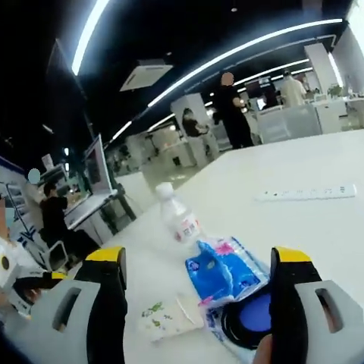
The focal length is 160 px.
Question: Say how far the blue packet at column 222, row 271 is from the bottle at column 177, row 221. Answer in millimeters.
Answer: Best guess: 118 mm.

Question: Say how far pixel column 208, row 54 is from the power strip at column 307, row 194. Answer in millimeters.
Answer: Best guess: 4235 mm.

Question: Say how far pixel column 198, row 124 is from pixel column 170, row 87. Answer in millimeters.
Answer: Best guess: 1768 mm.

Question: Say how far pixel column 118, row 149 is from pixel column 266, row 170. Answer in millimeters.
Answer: Best guess: 4970 mm.

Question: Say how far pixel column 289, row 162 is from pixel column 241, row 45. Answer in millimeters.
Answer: Best guess: 3986 mm.

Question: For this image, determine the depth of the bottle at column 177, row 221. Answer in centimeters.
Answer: Close to 27.7 cm.

